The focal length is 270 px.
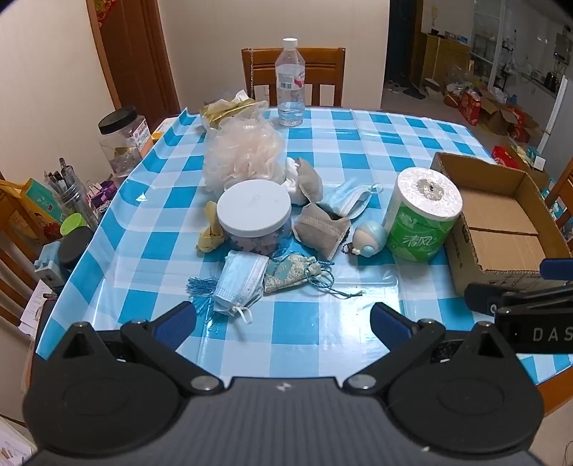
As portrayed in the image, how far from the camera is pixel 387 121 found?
64.1 cm

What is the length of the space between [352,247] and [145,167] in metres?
0.46

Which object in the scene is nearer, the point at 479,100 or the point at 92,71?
the point at 92,71

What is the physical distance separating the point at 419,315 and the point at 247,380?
0.31m

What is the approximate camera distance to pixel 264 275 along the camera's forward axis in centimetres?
34.6

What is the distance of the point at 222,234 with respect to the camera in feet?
1.24

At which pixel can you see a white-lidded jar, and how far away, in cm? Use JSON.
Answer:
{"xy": [254, 212], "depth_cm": 33.6}

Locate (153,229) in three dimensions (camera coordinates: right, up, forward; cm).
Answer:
(-22.4, 2.0, 42.1)

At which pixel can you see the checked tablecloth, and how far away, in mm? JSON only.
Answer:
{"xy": [322, 323], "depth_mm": 312}

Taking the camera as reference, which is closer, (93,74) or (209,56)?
(93,74)

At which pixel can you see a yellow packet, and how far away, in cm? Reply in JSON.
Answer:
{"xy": [225, 108], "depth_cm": 59.7}

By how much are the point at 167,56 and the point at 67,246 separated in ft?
6.98

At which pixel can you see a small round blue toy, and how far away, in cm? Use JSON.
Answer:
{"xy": [368, 236], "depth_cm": 34.2}

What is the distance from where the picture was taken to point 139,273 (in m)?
0.37

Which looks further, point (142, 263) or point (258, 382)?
point (142, 263)

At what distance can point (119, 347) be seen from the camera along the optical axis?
8.0 centimetres

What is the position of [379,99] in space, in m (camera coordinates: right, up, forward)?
(0.821, 1.221, 1.958)

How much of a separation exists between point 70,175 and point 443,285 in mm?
622

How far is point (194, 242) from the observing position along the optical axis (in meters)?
0.40

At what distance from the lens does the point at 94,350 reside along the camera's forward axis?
2.51 inches

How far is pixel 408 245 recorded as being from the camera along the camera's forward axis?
0.34m

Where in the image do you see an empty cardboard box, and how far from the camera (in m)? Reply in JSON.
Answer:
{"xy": [501, 222], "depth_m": 0.379}

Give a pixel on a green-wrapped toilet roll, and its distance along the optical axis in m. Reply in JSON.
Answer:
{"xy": [422, 212], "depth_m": 0.289}
